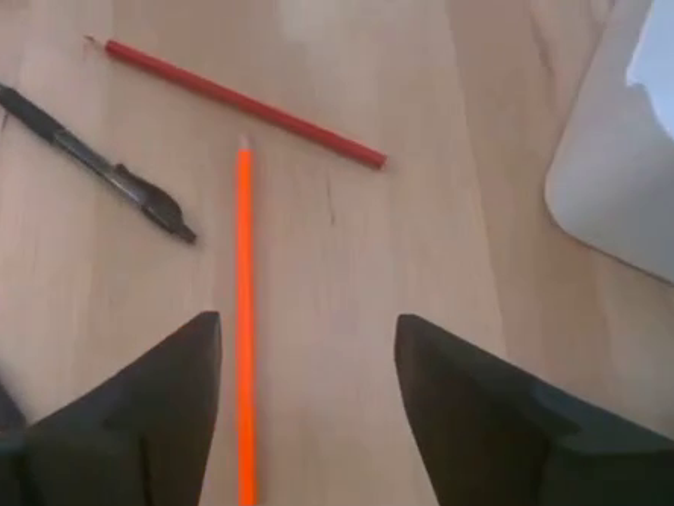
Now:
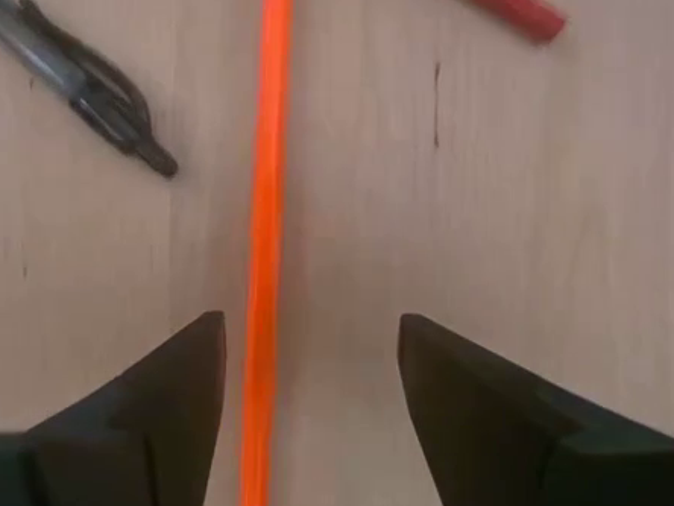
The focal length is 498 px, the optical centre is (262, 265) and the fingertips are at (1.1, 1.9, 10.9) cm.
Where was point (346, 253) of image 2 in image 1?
[292, 284]
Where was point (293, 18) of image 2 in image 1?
[252, 165]
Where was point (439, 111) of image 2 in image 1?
[333, 206]
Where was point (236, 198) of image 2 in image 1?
[228, 255]
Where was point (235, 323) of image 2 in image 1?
[227, 332]
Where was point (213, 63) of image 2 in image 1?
[213, 187]
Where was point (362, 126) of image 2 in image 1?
[293, 216]
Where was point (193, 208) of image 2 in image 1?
[205, 263]
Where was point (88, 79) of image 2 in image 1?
[151, 196]
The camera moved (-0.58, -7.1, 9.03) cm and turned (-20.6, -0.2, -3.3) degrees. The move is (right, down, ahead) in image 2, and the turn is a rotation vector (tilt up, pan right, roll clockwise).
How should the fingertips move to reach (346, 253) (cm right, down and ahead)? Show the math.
Same point in image 1: (292, 284)
Lens distortion: small
Corrected for the turn = (292, 284) rotated by (20.6, 0.2, 3.3) degrees = (300, 101)
Shift in y = 101 - 253 = -152 px
Pixels from centre = 101 - 265 = -164 px
Depth = (focal length * move down - pixels from centre * move ahead) / shift = (498 * (-7.1) - (-164) * 9.03) / (-152) = (-3535.8 - (-1480.92)) / (-152) = -2054.88 / (-152) = 13.5 cm
Right of the camera = (x - centre x) * depth / focal length = (346 - 262) * 13.5 / 498 = 2.3 cm
Down from the camera = (y - centre y) * depth / focal length = (253 - 265) * 13.5 / 498 = -0.3 cm
From the fingertips = (right, down, depth) - fingertips = (2.3, -0.3, 13.5) - (1.1, 1.9, 10.9) = (1.2, -2.2, 2.6) cm
Would the fingertips close on that exact spot? no
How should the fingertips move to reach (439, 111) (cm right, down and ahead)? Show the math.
Same point in image 1: (333, 206)
Lens distortion: small
Corrected for the turn = (333, 206) rotated by (20.6, 0.2, 3.3) degrees = (352, 12)
Shift in y = 12 - 111 = -99 px
Pixels from centre = 12 - 265 = -253 px
Depth = (focal length * move down - pixels from centre * move ahead) / shift = (498 * (-7.1) - (-253) * 9.03) / (-99) = (-3535.8 - (-2284.59)) / (-99) = -1251.21 / (-99) = 12.6 cm
Right of the camera = (x - centre x) * depth / focal length = (439 - 262) * 12.6 / 498 = 4.5 cm
Down from the camera = (y - centre y) * depth / focal length = (111 - 265) * 12.6 / 498 = -3.9 cm
From the fingertips = (right, down, depth) - fingertips = (4.5, -3.9, 12.6) - (1.1, 1.9, 10.9) = (3.4, -5.8, 1.7) cm
Would the fingertips close on that exact spot? no
